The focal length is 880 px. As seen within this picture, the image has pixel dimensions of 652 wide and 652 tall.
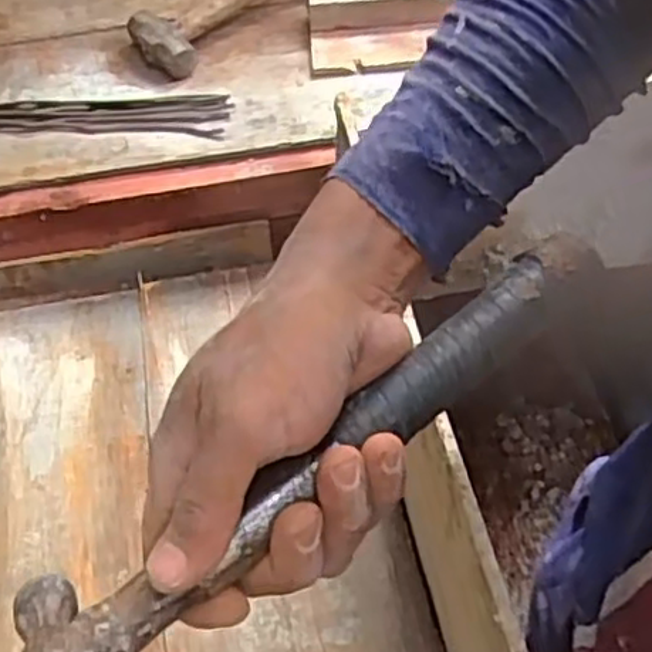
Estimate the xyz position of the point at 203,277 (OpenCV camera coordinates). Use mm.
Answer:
(-118, -47, 837)

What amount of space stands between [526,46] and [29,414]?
1.786 ft

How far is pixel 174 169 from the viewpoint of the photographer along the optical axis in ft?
2.59

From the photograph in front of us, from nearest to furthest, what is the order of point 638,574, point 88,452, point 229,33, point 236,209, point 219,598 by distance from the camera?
1. point 219,598
2. point 638,574
3. point 88,452
4. point 236,209
5. point 229,33

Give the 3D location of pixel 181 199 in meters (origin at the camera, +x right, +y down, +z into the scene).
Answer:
(-0.132, -0.115, 0.789)

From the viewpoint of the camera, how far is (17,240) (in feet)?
2.59

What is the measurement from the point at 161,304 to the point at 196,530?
0.53 meters

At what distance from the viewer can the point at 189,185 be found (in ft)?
2.56

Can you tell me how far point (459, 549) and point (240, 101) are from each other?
0.48 metres

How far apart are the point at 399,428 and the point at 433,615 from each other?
0.35 metres

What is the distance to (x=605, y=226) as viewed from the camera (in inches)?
35.93

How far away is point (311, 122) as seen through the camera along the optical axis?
0.81 meters

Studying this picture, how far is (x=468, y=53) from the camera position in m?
0.38

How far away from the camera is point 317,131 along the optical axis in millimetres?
799

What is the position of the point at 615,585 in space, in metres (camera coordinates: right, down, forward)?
(0.123, 0.110, 0.406)

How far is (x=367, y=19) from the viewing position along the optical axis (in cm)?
86.4

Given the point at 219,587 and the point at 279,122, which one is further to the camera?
the point at 279,122

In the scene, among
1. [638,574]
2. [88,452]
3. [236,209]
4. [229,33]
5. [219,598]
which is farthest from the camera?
[229,33]

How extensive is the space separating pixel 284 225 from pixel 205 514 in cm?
54.5

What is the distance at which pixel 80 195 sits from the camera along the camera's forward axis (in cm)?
77.4

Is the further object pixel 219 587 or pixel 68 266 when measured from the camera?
pixel 68 266

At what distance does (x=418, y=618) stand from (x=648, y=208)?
48.2 centimetres
